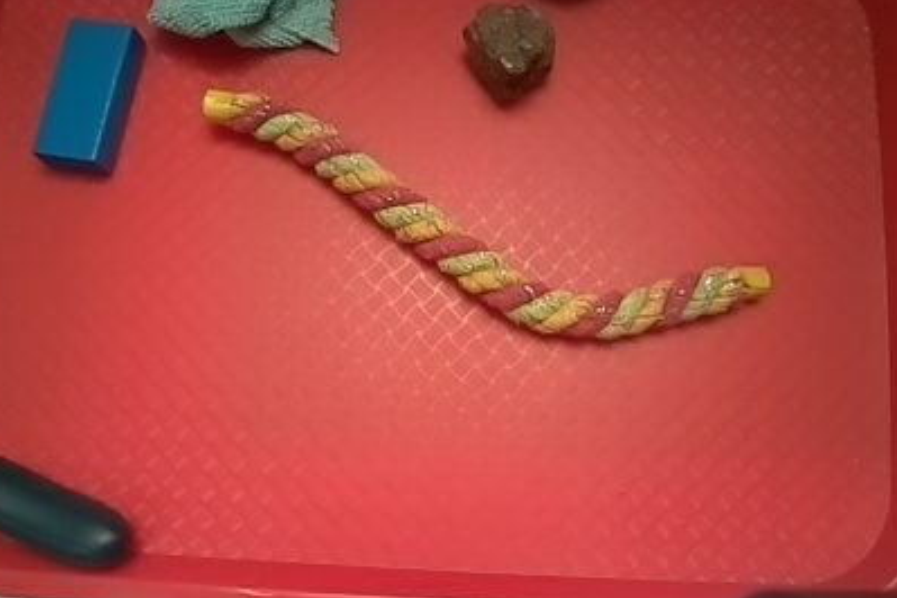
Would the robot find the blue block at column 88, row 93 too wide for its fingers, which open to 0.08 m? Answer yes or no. no
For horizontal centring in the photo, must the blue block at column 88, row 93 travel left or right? right
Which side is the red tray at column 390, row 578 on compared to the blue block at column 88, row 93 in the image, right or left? right
